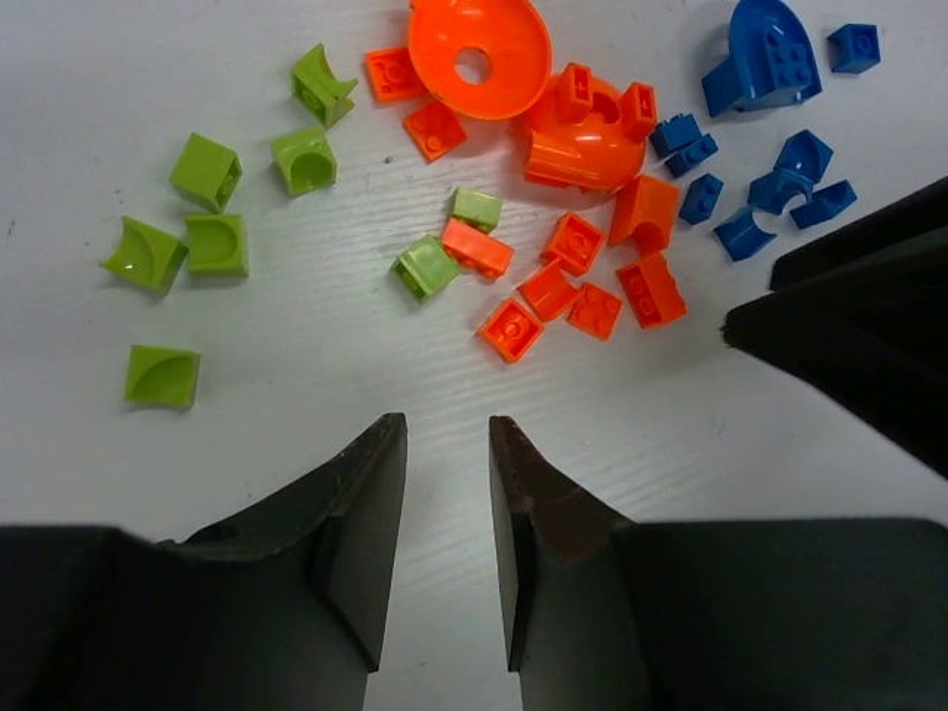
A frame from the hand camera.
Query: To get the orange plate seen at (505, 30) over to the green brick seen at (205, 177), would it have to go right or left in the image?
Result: left
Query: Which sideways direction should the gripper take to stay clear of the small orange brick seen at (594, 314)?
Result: left
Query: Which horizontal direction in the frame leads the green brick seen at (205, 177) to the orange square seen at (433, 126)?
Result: right
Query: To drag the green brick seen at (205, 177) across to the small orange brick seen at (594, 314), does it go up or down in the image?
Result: down
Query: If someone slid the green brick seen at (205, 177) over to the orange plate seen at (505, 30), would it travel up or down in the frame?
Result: up
